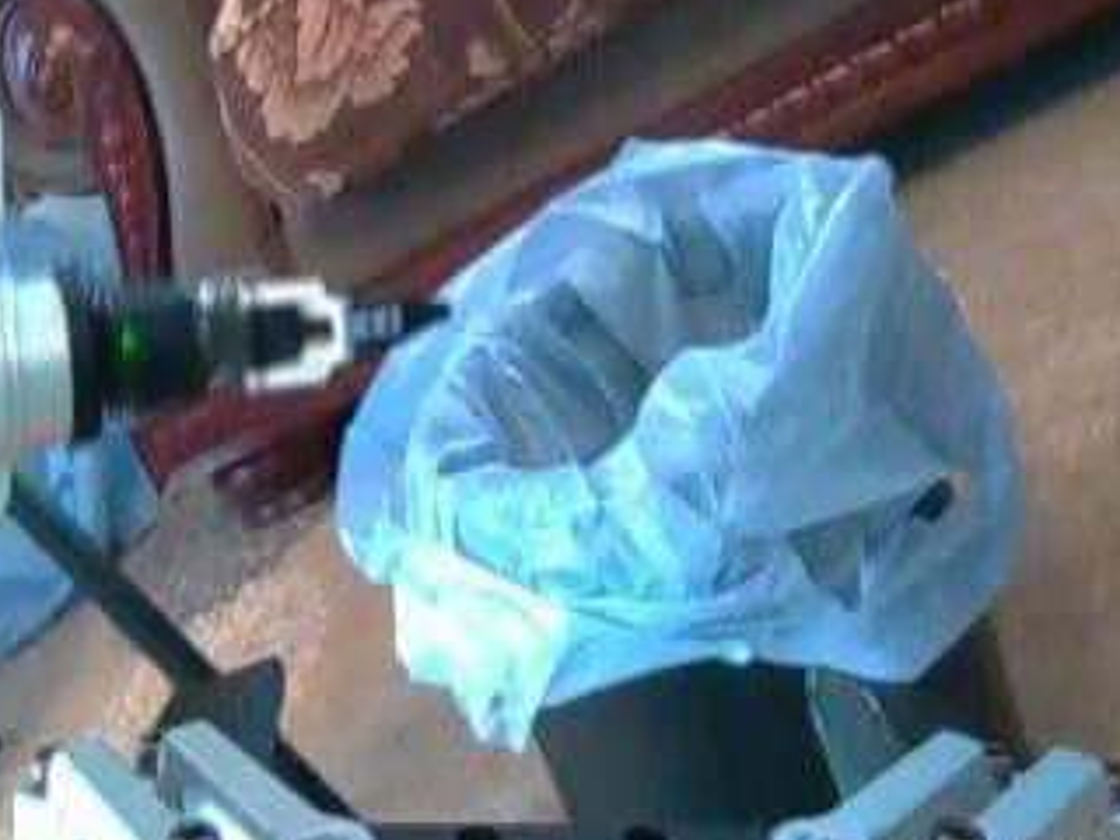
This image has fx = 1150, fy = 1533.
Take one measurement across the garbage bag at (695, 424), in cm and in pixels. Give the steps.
True size ≈ 31.6 cm
Opposite edges: (340, 486), (992, 374)
Apparent size = √((992 - 340)² + (486 - 374)²) = 662 px
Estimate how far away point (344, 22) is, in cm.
107.2
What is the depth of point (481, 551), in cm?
46.9
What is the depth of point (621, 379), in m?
0.596
